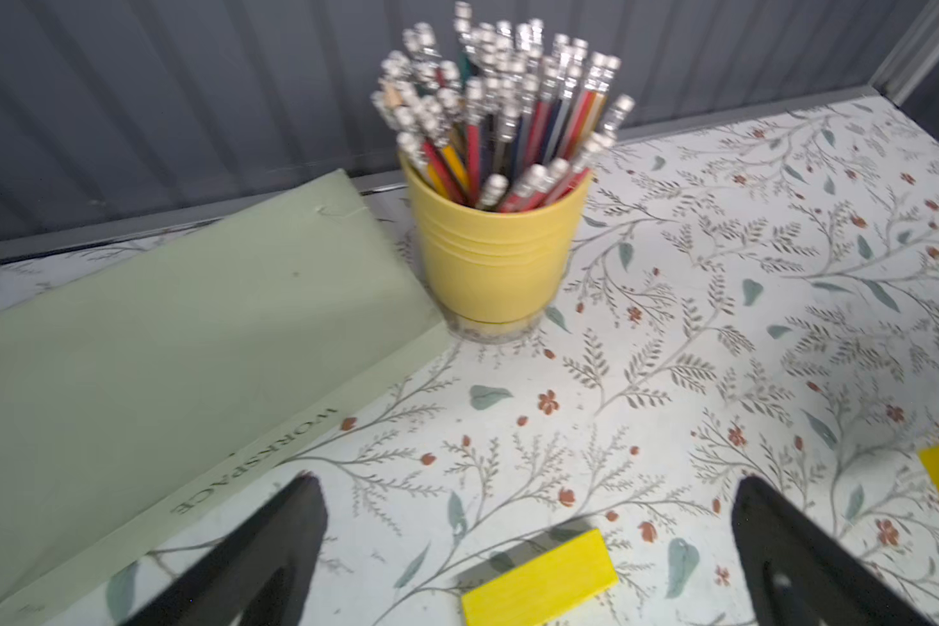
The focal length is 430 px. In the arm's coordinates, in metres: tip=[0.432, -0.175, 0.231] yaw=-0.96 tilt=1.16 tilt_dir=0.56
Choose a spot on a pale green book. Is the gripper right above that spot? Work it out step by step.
Pale green book: at (136, 391)
Going straight down, the gripper lands at: (490, 579)
Offset right in the picture ≈ -0.225 m
Offset up in the picture ≈ 0.085 m
Picture right, in the arm's axes = (cos(yaw), sin(yaw)) = (cos(-0.96), sin(-0.96)) = (0.574, -0.819)
Picture up, in the arm's axes = (-sin(yaw), cos(yaw)) = (0.819, 0.574)
Move = offset right · picture right + offset up · picture up = -0.225 · (0.574, -0.819) + 0.085 · (0.819, 0.574) = (-0.060, 0.233) m
Goal = tip + move = (0.432, -0.175) + (-0.060, 0.233) = (0.372, 0.058) m
Length of the move = √((-0.060)² + 0.233²) = 0.241 m
Lined up (within 0.02 m)? 0.241 ≥ 0.02, so no
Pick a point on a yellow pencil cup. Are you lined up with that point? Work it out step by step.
Yellow pencil cup: at (494, 257)
Going straight down, the gripper lands at: (490, 579)
Offset right in the picture ≈ -0.008 m
Offset up in the picture ≈ 0.133 m
Picture right, in the arm's axes = (cos(yaw), sin(yaw)) = (cos(-0.96), sin(-0.96)) = (0.574, -0.819)
Picture up, in the arm's axes = (-sin(yaw), cos(yaw)) = (0.819, 0.574)
Move = offset right · picture right + offset up · picture up = -0.008 · (0.574, -0.819) + 0.133 · (0.819, 0.574) = (0.104, 0.083) m
Goal = tip + move = (0.432, -0.175) + (0.104, 0.083) = (0.536, -0.092) m
Length of the move = √(0.104² + 0.083²) = 0.133 m
Lined up (within 0.02 m)? 0.133 ≥ 0.02, so no
